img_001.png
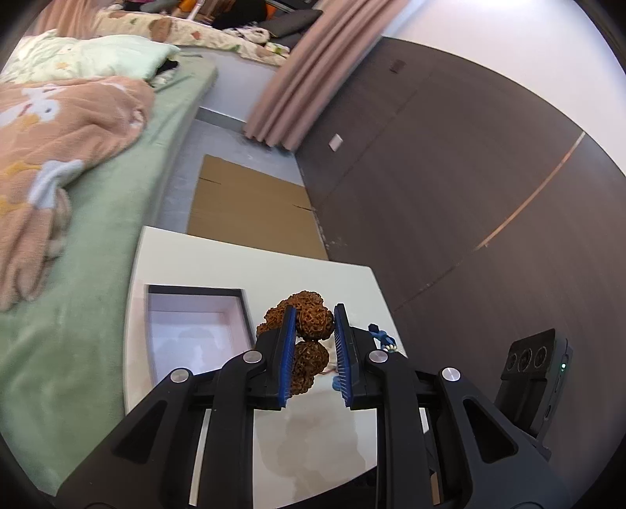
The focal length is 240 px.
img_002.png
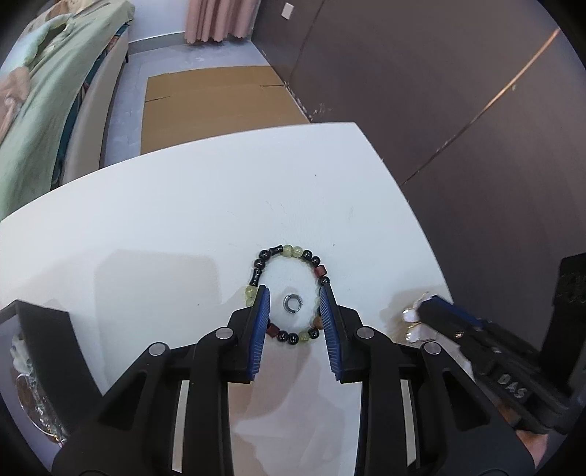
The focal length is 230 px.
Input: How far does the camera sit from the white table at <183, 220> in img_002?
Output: roughly 147 mm
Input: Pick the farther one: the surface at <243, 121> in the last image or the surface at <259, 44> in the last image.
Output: the surface at <259, 44> in the last image
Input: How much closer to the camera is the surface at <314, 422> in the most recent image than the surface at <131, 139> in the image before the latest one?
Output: 221 mm
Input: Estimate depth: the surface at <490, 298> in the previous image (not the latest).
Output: roughly 565 mm
